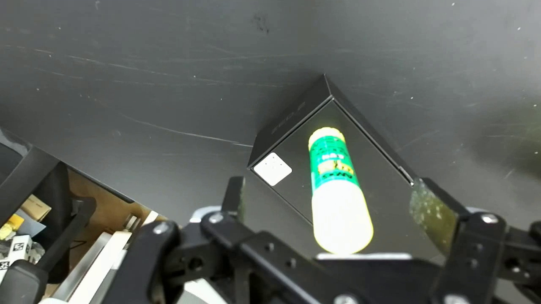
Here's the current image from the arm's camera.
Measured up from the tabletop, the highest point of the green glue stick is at 18.2 cm.
